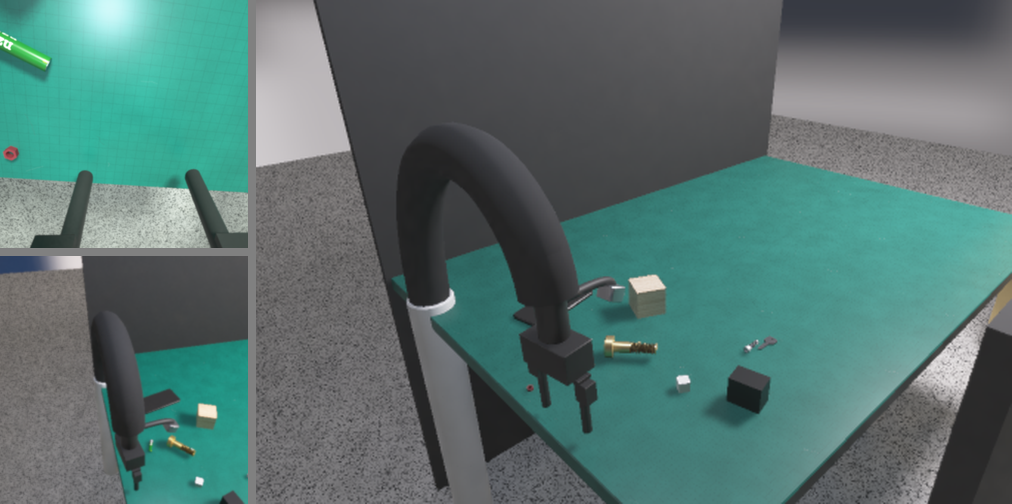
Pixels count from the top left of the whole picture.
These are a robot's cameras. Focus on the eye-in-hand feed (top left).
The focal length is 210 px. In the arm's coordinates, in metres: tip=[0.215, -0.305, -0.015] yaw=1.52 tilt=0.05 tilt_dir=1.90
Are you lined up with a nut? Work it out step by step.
Nut: pixel (10, 155)
Spot straight below the gripper: (136, 163)
Error right in the image ≈ -0.105 m
Error up in the image ≈ 0.014 m
Image right, in the arm's axes = (cos(yaw), sin(yaw)) = (cos(1.52), sin(1.52)) = (0.051, 0.999)
Image up, in the arm's axes = (-sin(yaw), cos(yaw)) = (-0.999, 0.051)
Move = error right × image right + error up × image up = -0.105 × (0.051, 0.999) + 0.014 × (-0.999, 0.051) = (-0.019, -0.104) m
New position = tip + move = (0.215, -0.305) + (-0.019, -0.104) = (0.196, -0.409) m
Distance to move = √((-0.019)² + (-0.104)²) = 0.106 m
Lined up (within 0.02 m)? 0.106 ≥ 0.02, so no
